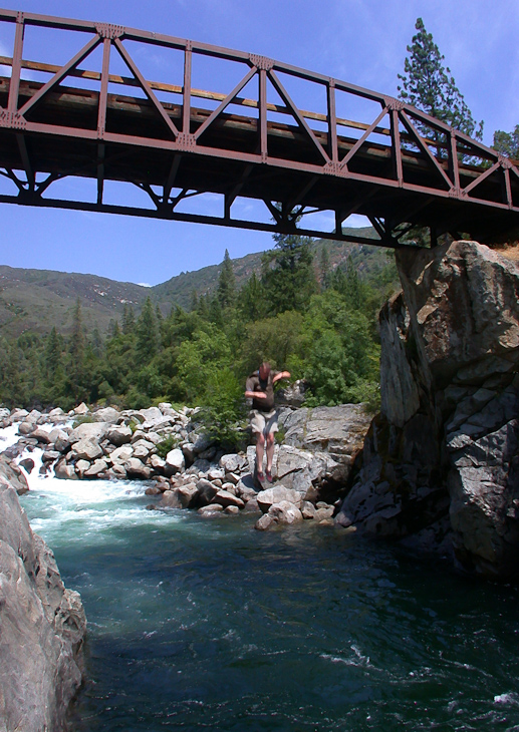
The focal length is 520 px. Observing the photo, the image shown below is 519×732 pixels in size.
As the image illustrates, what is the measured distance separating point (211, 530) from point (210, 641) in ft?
27.1

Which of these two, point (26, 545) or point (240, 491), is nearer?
point (26, 545)

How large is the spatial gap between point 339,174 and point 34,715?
12.0m

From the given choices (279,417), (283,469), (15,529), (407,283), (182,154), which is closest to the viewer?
(15,529)

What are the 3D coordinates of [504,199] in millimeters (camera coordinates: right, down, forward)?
(7171, -4894, 15352)

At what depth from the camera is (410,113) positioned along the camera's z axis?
14258 millimetres

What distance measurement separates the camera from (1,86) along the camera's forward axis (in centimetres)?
1172

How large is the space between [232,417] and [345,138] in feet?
57.5

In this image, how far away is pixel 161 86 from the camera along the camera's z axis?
12.2 meters

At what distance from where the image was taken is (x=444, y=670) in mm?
7684

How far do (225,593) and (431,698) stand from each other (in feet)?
16.2

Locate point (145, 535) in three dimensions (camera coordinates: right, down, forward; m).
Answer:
(-3.49, 5.19, 16.00)

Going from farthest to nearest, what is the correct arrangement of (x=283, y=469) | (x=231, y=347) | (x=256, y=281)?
(x=256, y=281)
(x=231, y=347)
(x=283, y=469)

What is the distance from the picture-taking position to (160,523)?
17.8 metres

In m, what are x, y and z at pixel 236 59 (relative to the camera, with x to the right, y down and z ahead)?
(-0.57, -7.51, 12.84)

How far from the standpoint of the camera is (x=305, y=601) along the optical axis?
34.1ft

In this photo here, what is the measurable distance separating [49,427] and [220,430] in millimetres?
20568

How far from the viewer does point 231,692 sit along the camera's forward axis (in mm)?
7012

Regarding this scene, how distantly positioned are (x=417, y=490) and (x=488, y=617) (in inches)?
239

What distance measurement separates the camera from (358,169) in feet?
50.9

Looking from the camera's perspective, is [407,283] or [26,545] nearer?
[26,545]

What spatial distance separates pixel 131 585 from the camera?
11273 millimetres

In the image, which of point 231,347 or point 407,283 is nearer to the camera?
point 407,283
